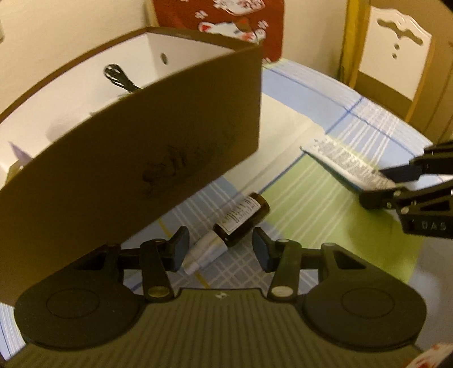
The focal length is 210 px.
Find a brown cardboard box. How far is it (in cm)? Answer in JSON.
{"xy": [132, 161], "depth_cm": 13.0}
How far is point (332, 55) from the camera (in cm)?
106.3
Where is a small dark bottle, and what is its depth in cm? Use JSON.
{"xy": [228, 230], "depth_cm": 15.6}
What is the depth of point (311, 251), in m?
0.09
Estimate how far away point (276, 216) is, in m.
0.18
